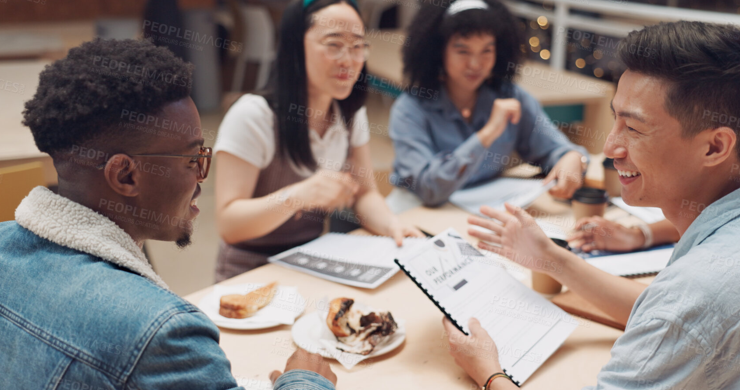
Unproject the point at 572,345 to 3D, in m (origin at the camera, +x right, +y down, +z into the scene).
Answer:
(0.42, 0.32, 1.35)

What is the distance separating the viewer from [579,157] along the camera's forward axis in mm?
2413

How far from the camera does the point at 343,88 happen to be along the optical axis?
2035 millimetres

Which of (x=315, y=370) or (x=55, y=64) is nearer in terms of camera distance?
(x=55, y=64)

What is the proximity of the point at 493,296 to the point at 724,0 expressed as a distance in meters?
8.61

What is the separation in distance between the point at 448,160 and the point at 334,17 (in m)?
0.64

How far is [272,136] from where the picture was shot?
1.96 meters

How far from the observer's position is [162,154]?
938 mm

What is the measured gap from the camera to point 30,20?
23.7 feet

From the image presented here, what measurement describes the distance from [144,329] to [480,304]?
2.60 feet

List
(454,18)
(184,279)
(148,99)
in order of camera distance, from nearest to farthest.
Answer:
(148,99)
(454,18)
(184,279)

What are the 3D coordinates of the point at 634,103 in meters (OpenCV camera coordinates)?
(0.43, -0.15, 1.04)

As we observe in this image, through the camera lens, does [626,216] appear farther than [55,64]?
Yes

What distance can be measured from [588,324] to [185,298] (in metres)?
0.93

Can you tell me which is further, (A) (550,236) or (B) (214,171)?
(B) (214,171)

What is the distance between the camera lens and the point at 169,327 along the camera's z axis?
30.8 inches

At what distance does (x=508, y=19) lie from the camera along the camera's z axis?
269cm

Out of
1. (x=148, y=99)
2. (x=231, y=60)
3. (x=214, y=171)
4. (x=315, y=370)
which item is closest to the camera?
(x=148, y=99)

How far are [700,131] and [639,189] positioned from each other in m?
0.15

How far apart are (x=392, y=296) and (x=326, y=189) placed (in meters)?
0.37

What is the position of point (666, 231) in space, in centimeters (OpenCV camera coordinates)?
(83, 10, 181)

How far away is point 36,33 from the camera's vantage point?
5.54 m

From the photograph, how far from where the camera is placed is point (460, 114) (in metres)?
2.60
